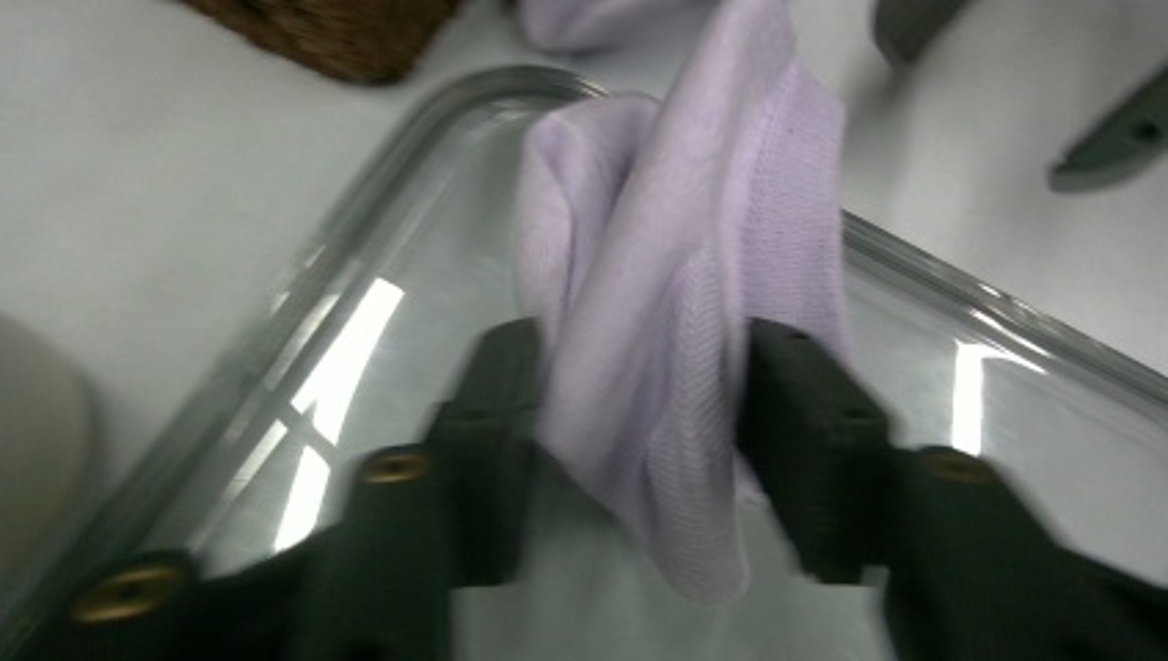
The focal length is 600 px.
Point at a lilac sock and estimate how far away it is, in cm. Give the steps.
Pixel: (690, 276)
Opposite edges: (676, 585), (682, 78)
Span in the image = √((682 - 676)² + (585 - 78)²) = 507 px
True span ≈ 7.5 cm
Distance = focal length · true span / span in the image = 600 · 7.5 / 507 = 8.9 cm
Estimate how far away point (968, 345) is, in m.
0.131
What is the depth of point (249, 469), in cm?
10.3
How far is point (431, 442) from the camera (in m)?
0.071
